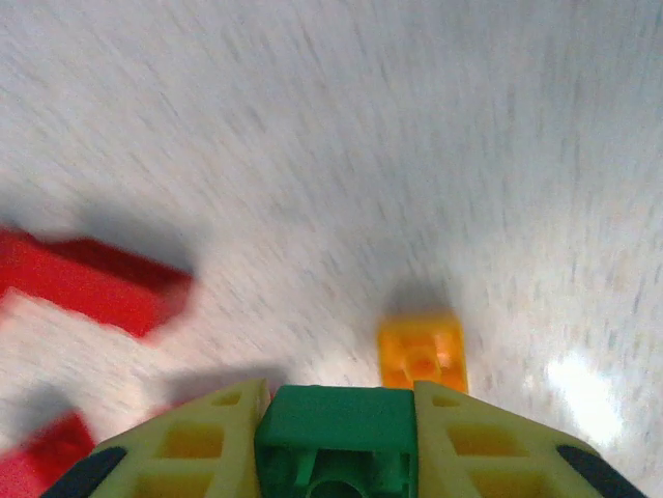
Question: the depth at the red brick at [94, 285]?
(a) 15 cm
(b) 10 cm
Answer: (a) 15 cm

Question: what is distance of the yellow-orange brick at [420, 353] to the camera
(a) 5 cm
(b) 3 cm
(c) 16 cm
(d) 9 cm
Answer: (c) 16 cm

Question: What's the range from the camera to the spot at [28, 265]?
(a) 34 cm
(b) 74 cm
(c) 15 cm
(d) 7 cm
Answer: (c) 15 cm

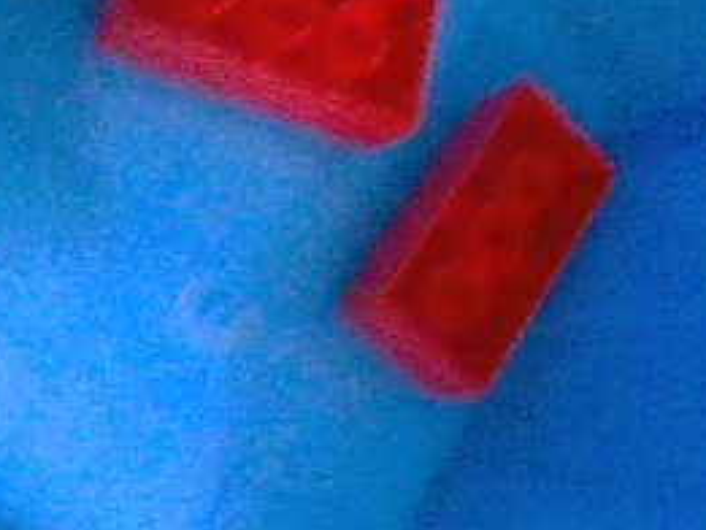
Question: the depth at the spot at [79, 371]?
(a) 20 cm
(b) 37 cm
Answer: (a) 20 cm

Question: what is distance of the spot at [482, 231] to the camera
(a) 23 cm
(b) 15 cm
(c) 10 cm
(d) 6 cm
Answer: (a) 23 cm

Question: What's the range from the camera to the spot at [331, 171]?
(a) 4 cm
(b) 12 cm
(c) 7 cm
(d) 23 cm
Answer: (d) 23 cm

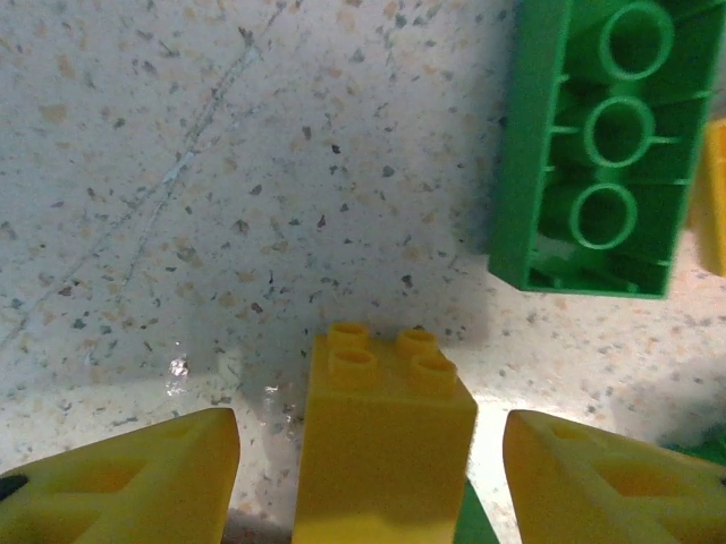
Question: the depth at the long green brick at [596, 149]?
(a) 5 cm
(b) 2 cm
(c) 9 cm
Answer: (c) 9 cm

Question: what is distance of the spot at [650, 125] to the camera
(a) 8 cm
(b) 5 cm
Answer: (a) 8 cm

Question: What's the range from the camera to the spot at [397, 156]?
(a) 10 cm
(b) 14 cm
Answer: (a) 10 cm

